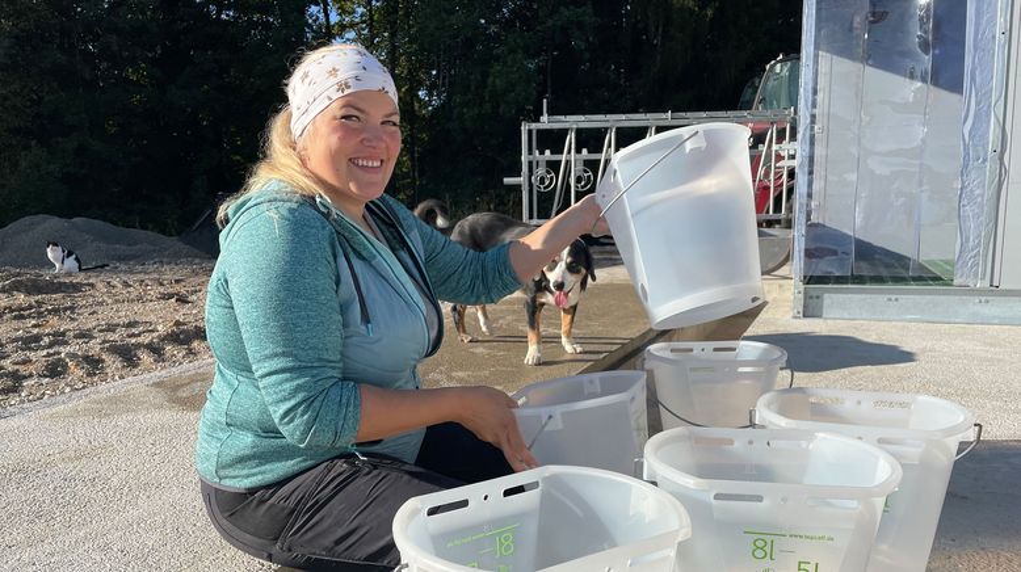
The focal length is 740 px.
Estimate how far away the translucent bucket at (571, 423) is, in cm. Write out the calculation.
Edges: (518, 422), (647, 422)
Real size ~ 30.0 cm
Size in pixels = 647 - 518 = 129 px
Distance from the camera = focal length * real size / size in pixels = 740 * 30.0 / 129 = 172.1 cm
